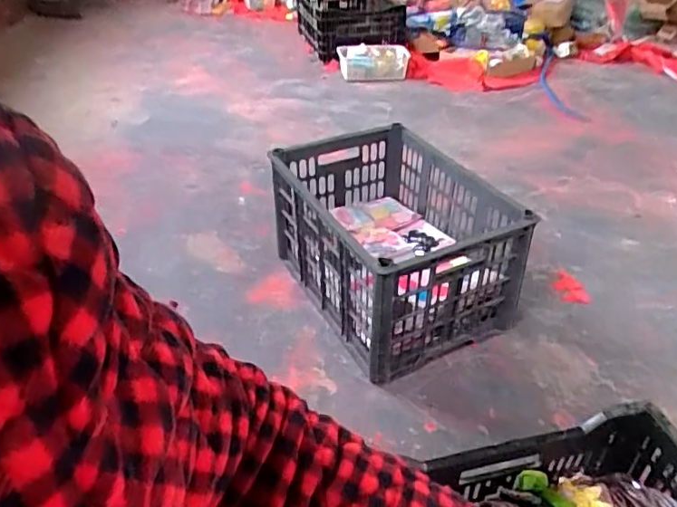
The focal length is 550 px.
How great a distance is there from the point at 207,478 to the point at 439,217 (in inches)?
41.02

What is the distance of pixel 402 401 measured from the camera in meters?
0.998

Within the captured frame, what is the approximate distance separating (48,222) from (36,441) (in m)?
0.061

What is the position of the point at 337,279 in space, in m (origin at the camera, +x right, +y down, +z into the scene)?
(-0.001, 0.052, 1.101)

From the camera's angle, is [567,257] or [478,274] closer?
[478,274]

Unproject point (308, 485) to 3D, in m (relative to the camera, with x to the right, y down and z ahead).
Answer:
(-0.018, 0.139, 0.331)

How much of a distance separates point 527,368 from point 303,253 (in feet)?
1.749

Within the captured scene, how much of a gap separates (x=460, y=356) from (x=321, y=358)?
275 millimetres

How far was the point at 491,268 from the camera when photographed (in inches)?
39.60

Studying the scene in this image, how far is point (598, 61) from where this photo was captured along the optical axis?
2.335 meters

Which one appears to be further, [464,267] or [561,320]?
[561,320]

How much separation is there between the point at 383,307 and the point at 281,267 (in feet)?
1.543

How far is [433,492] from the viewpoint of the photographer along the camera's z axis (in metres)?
0.356

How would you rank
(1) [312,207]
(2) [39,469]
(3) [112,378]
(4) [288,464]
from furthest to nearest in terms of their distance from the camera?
(1) [312,207], (4) [288,464], (3) [112,378], (2) [39,469]

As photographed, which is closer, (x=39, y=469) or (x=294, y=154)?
(x=39, y=469)

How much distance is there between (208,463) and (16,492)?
0.129 meters

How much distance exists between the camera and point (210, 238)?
57.60 inches

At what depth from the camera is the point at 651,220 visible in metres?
1.459

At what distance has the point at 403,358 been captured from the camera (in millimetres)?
1047

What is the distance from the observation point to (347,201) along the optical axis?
1.437 meters

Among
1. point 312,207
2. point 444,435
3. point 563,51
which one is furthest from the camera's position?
point 563,51

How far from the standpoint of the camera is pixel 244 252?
57.49 inches

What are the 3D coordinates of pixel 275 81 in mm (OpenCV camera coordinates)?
(-309, -859, 2753)
